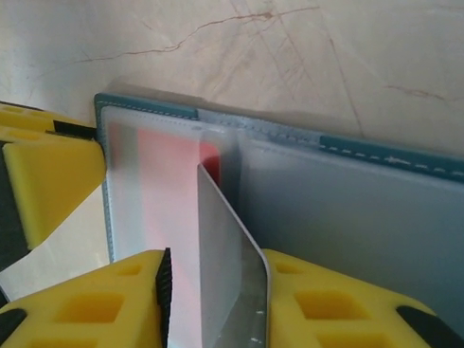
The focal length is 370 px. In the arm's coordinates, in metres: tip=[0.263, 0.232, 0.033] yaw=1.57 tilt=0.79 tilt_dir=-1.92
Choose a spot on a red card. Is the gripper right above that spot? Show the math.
Red card: pixel (160, 174)
Going straight down, the gripper lands at: (264, 234)
Offset right in the picture ≈ -0.046 m
Offset up in the picture ≈ 0.008 m
Picture right, in the arm's axes = (cos(yaw), sin(yaw)) = (cos(1.57), sin(1.57)) = (0.001, 1.000)
Picture up, in the arm's axes = (-sin(yaw), cos(yaw)) = (-1.000, 0.001)
Move = offset right × picture right + offset up × picture up = -0.046 × (0.001, 1.000) + 0.008 × (-1.000, 0.001) = (-0.008, -0.046) m
Target = tip + move = (0.263, 0.232) + (-0.008, -0.046) = (0.255, 0.186) m
Distance to move = √((-0.008)² + (-0.046)²) = 0.047 m
Lined up (within 0.02 m)? 0.047 ≥ 0.02, so no
